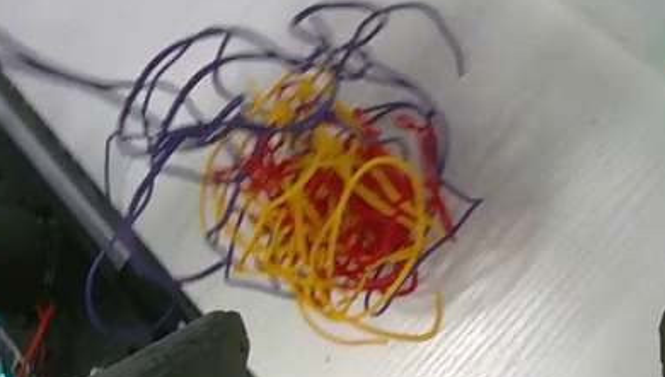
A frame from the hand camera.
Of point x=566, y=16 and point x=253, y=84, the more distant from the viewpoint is point x=253, y=84.
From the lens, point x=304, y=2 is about 14.4 inches away.
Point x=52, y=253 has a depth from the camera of 15.8 inches.
